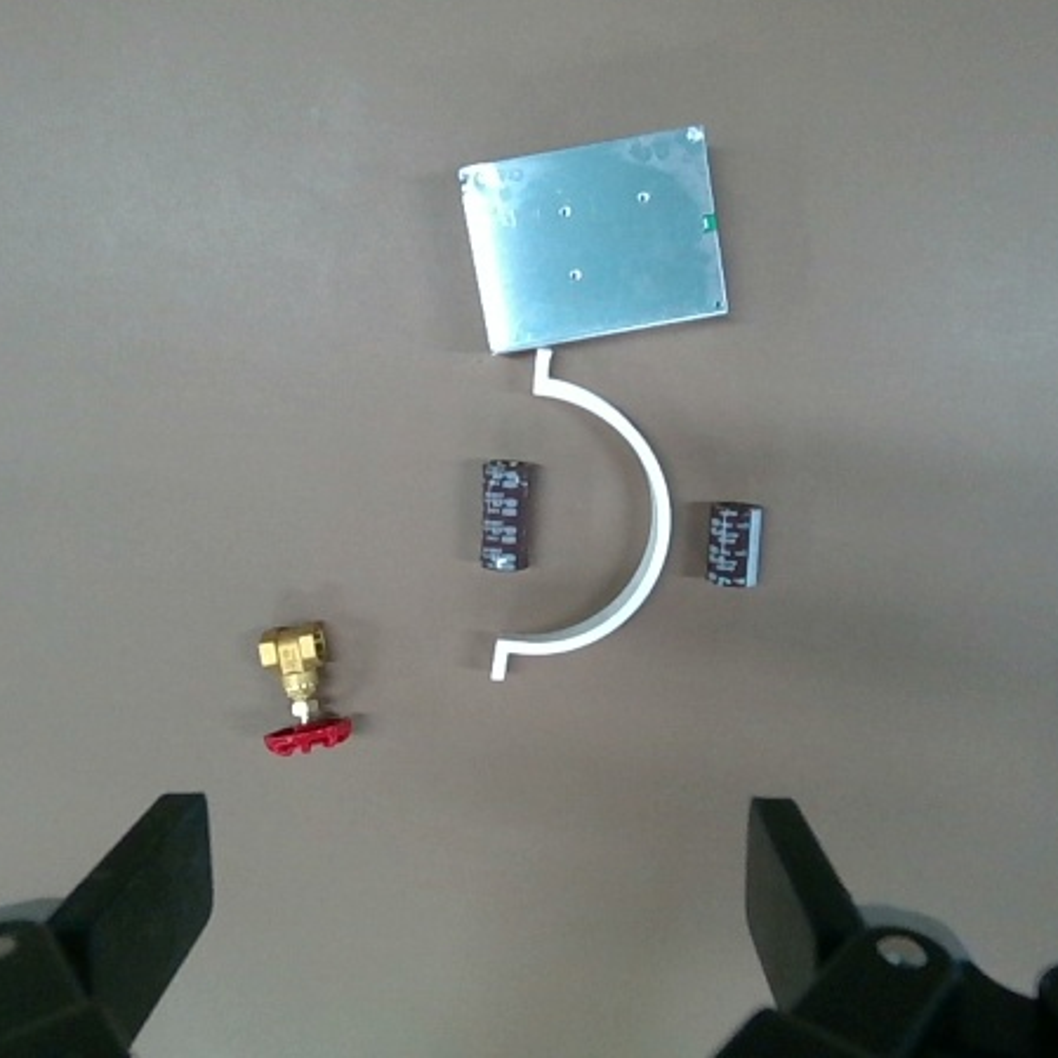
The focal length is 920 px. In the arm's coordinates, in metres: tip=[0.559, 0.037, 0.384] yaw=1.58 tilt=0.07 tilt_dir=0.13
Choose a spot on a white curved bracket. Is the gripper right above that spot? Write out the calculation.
White curved bracket: at (592, 627)
Where the gripper would land: (512, 513)
Gap right in the picture ≈ 0.046 m
Gap up in the picture ≈ -0.070 m
Picture right, in the arm's axes = (cos(yaw), sin(yaw)) = (cos(1.58), sin(1.58)) = (-0.009, 1.000)
Picture up, in the arm's axes = (-sin(yaw), cos(yaw)) = (-1.000, -0.009)
Move = gap right × picture right + gap up × picture up = 0.046 × (-0.009, 1.000) + (-0.070) × (-1.000, -0.009) = (0.070, 0.047) m
Target = tip + move = (0.559, 0.037) + (0.070, 0.047) = (0.629, 0.084) m
Distance to move = √(0.070² + 0.047²) = 0.084 m
Lined up (within 0.02 m)? 0.084 ≥ 0.02, so no
